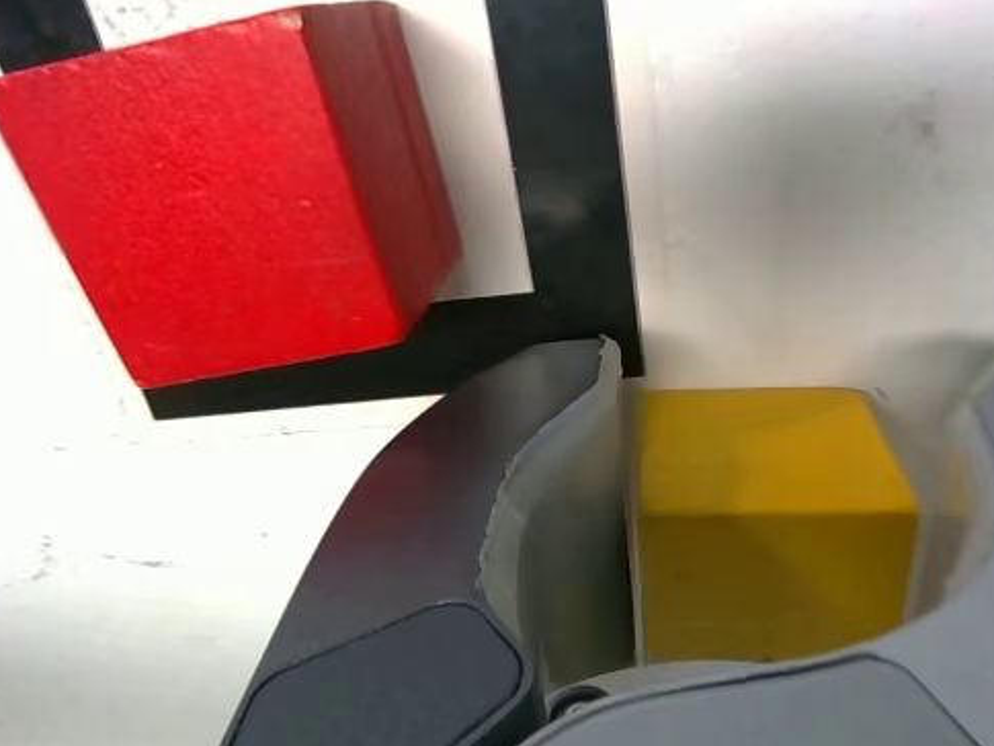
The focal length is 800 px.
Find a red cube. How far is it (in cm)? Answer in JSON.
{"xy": [234, 179], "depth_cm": 9.4}
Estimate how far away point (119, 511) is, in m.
0.169
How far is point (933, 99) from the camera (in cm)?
12.4
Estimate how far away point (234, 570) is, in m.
0.175
